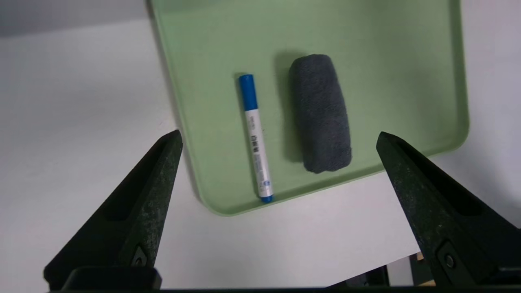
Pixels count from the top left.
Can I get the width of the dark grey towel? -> 5.3 centimeters.
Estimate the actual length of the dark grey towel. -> 12.2 centimeters.
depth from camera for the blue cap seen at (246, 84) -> 28.1 centimeters.
